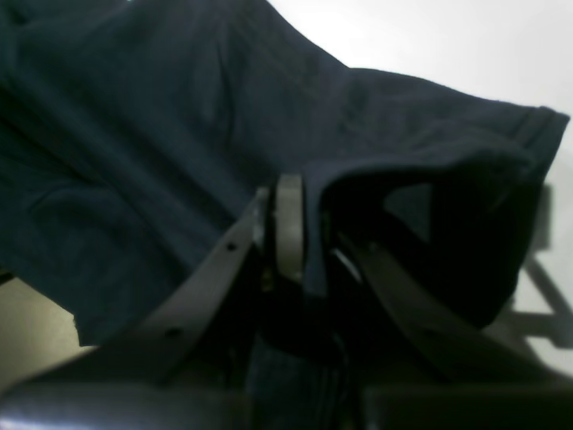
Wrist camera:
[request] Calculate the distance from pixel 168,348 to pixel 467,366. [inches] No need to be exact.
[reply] 2 in.
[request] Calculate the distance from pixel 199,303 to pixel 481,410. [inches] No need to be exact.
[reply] 2 in.
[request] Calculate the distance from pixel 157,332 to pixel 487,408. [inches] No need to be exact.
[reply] 2 in.
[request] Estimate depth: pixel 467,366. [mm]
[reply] 49 mm.
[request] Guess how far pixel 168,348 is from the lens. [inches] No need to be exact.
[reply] 2 in.
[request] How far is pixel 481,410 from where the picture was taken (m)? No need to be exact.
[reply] 0.04 m.
